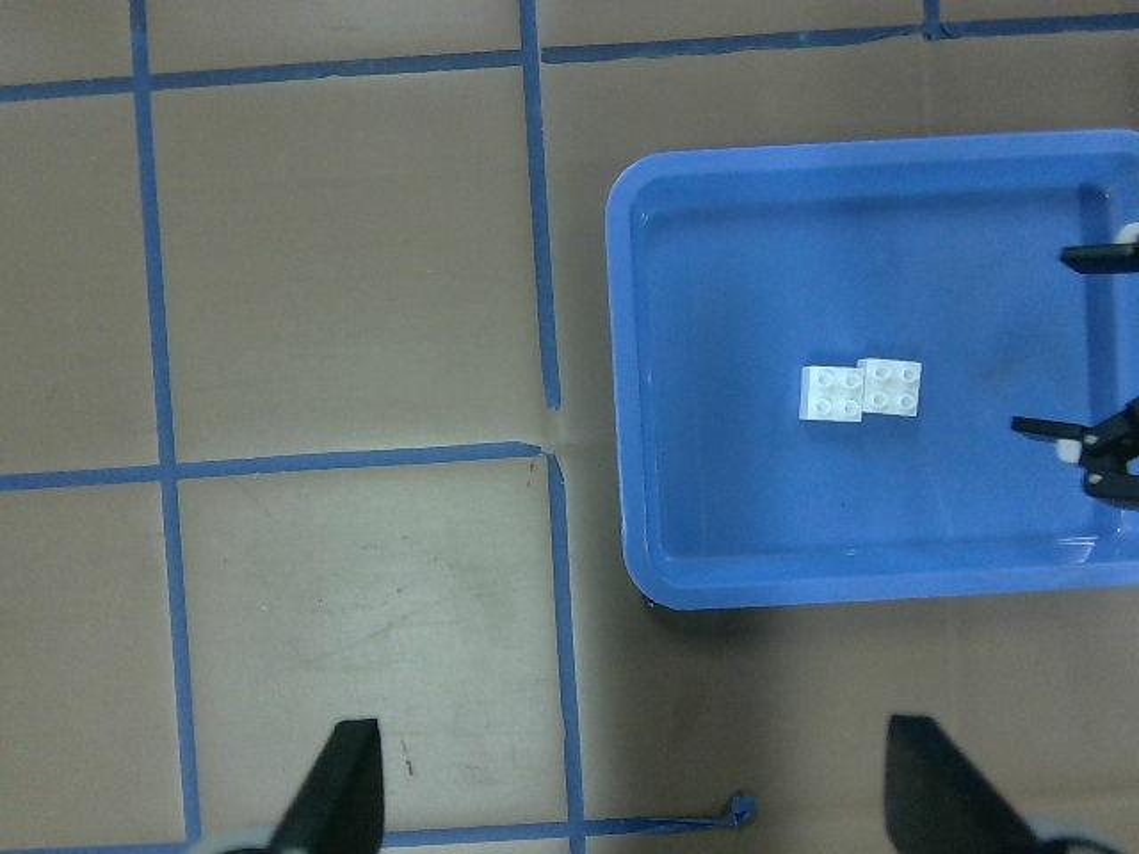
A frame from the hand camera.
| the white block at x=828, y=392 grasp width | 36 millimeters. |
| the white block at x=828, y=392 z-depth | 492 millimeters. |
